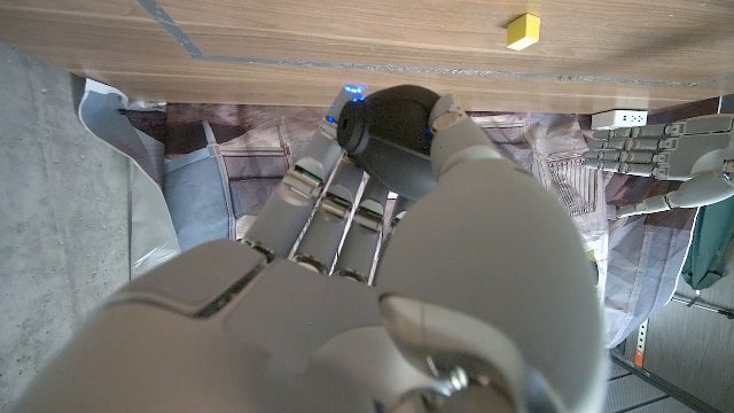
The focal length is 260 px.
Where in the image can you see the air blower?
[388,135]

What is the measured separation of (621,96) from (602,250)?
1.562ft

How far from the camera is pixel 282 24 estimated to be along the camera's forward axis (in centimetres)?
30.4

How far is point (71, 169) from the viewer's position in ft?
1.412

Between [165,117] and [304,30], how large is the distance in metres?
0.479

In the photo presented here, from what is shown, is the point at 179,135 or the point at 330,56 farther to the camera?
the point at 179,135

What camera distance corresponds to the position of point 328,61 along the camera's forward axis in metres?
0.403

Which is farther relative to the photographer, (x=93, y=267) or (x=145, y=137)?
(x=145, y=137)

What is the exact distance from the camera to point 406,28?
31.9 cm

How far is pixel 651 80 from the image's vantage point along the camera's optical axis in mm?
543

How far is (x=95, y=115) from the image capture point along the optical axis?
47.4 centimetres

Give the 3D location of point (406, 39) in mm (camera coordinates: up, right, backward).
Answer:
(220, 48, -347)

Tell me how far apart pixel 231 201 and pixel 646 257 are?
139.0 centimetres

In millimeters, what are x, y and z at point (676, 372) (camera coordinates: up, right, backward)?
(-957, 2011, -1694)

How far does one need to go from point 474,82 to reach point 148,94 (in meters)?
0.666

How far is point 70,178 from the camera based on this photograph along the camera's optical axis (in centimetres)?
42.8

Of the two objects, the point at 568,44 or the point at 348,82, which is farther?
the point at 348,82

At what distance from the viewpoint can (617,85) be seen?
1.837 feet
